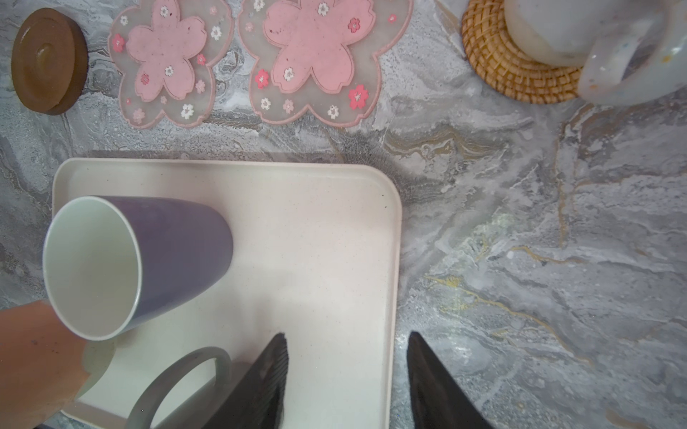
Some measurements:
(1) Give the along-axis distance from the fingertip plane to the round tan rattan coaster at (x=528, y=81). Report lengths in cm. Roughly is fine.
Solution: roughly 12 cm
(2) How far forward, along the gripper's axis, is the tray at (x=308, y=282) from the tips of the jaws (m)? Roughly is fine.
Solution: roughly 0.10 m
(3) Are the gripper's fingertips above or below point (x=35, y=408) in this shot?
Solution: above
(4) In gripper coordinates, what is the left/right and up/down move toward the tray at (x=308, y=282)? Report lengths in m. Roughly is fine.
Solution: left: 0.03 m; down: 0.06 m
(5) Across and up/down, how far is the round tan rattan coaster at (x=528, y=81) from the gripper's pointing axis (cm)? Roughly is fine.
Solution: right: 13 cm; up: 9 cm
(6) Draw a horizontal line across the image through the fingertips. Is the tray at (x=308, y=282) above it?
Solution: yes
